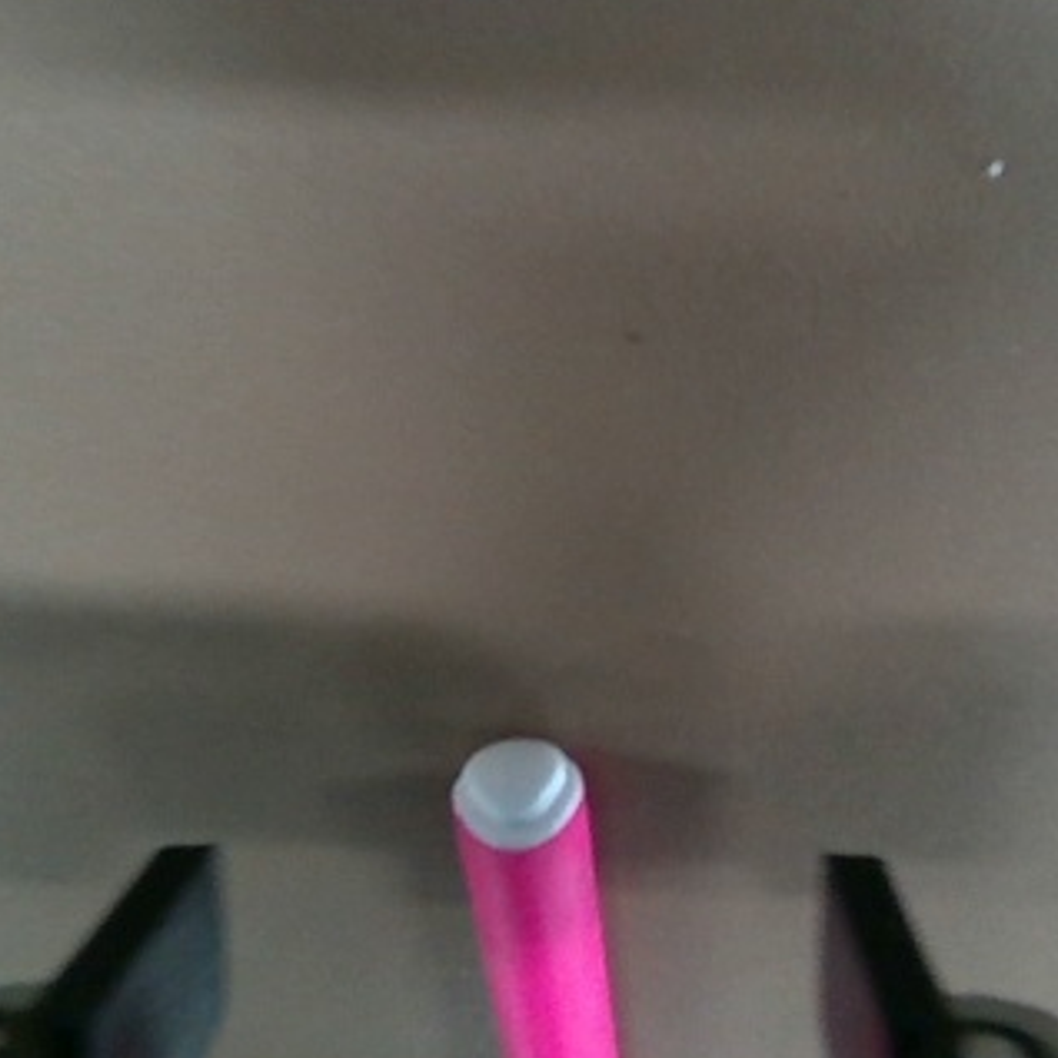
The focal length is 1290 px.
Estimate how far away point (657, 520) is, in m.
0.14
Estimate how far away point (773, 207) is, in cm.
12.6
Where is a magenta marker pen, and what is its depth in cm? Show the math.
Position in the image: (520, 810)
Endpoints: (490, 993), (606, 978)
Apparent size = √((606 - 490)² + (993 - 978)²) = 117 px
Physical size ≈ 1.5 cm
Distance = focal length × physical size / apparent size = 1290 × 1.5 / 117 = 16.5 cm
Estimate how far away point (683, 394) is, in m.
0.14
